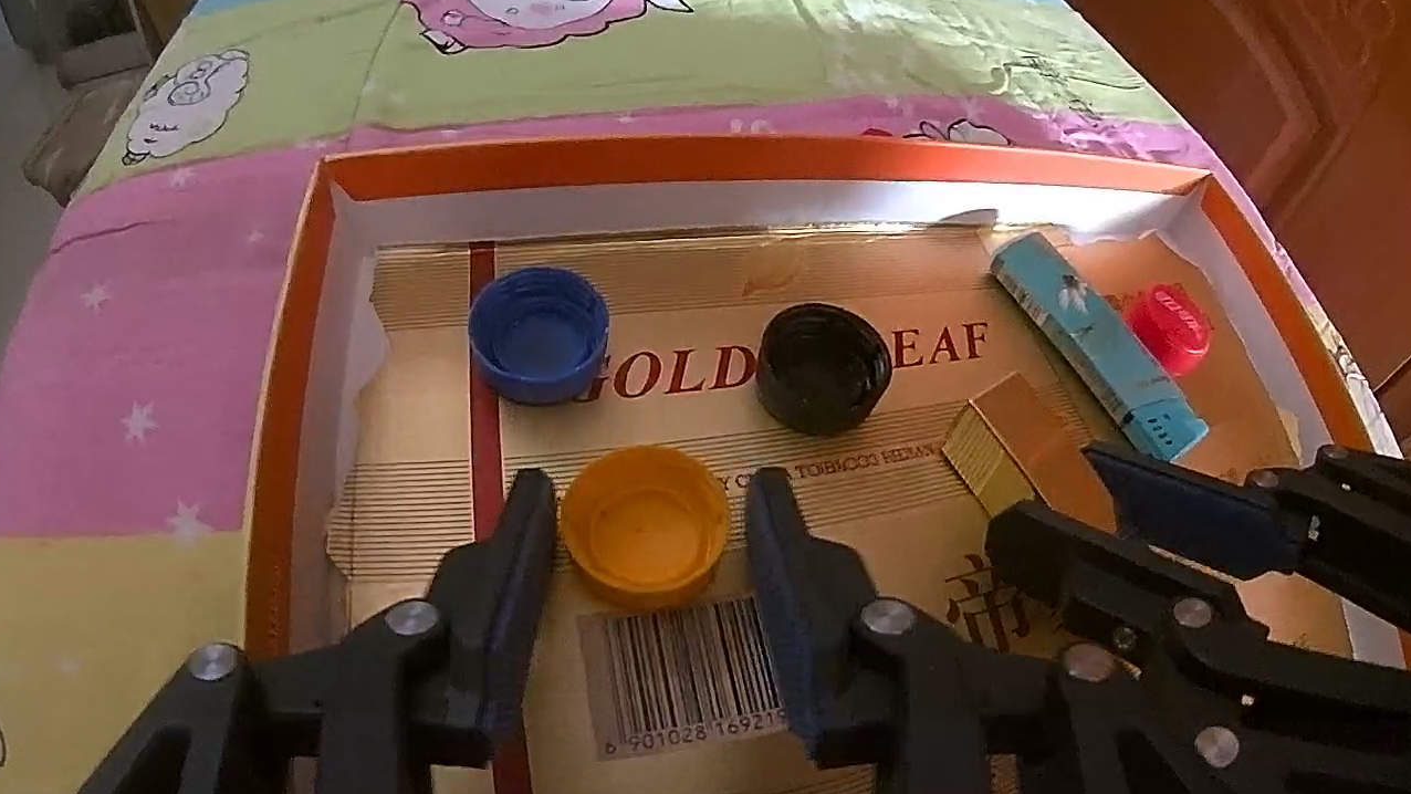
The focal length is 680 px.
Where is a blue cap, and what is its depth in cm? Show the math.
Location: (536, 325)
Edges: (468, 335), (608, 335)
Size in pixels = 608 - 468 = 140 px
True size: about 3.0 cm
Depth = focal length * true size / size in pixels = 680 * 3.0 / 140 = 14.6 cm
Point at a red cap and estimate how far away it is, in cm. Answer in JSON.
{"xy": [1162, 315], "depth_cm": 16.9}
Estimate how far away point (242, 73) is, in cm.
22.2
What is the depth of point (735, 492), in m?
0.135
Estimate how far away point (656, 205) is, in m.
0.171
